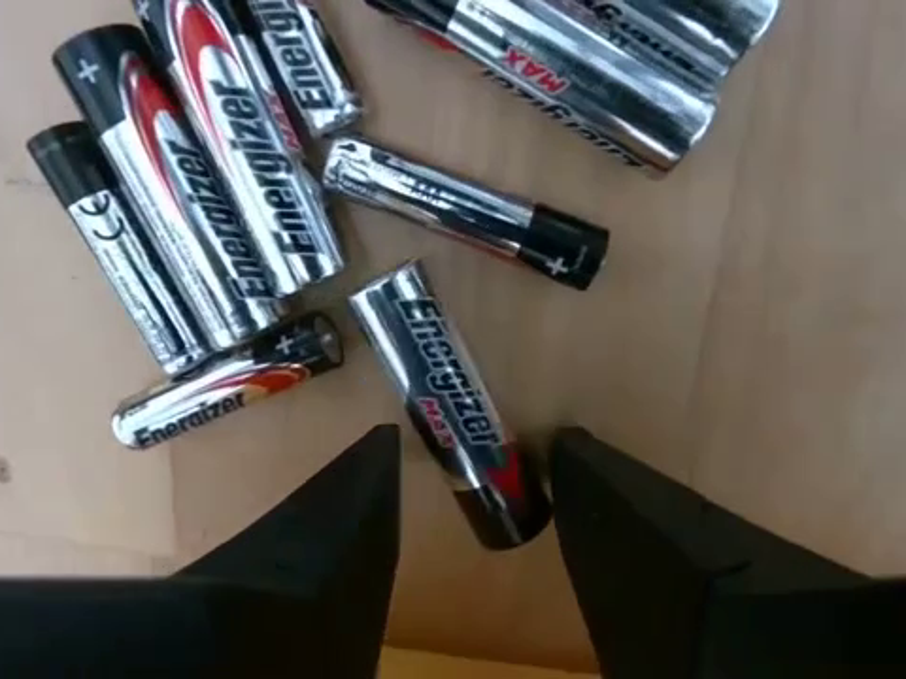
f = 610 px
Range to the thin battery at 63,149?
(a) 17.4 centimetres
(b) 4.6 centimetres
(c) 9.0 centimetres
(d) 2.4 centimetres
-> (c) 9.0 centimetres
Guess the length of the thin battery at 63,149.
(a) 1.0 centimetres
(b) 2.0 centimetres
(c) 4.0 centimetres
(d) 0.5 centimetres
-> (c) 4.0 centimetres
